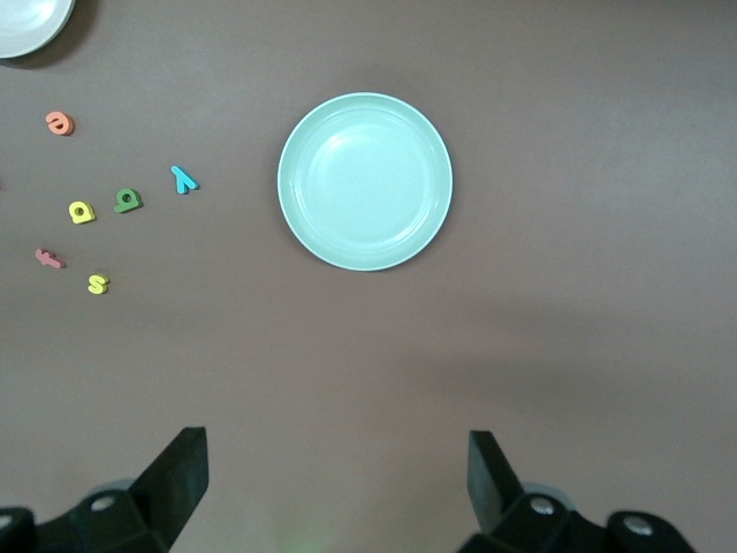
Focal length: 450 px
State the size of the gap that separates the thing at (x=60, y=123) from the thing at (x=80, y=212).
7.8 cm

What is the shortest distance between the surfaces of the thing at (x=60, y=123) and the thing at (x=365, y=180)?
25.1 cm

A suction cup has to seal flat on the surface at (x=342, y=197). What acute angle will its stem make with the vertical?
2°

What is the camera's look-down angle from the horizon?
77°

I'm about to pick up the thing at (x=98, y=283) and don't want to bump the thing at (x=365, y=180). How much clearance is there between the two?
24.7 cm

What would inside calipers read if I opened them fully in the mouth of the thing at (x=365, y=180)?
18.8 cm

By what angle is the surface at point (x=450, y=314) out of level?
0°

